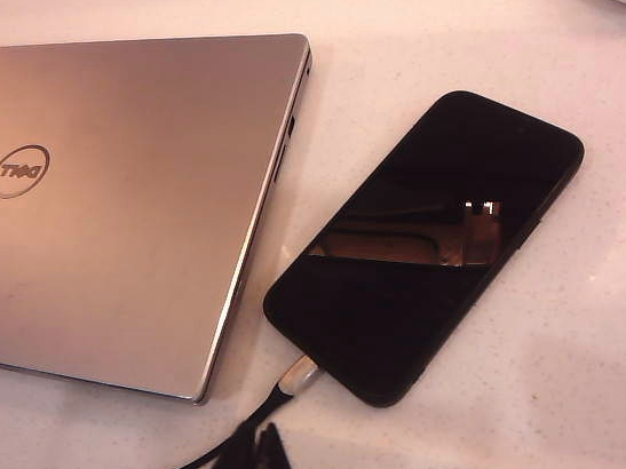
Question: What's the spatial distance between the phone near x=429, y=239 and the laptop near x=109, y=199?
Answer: 17.6 cm

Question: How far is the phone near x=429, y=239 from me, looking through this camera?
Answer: 24.6 cm

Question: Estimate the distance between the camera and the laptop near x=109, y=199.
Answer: 29.0 cm

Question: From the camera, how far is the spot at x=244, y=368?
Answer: 24.3 cm

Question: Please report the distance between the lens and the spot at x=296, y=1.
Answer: 37.7 cm

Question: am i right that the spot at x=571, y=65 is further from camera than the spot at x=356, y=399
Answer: yes

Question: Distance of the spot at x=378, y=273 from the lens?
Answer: 24.3 cm

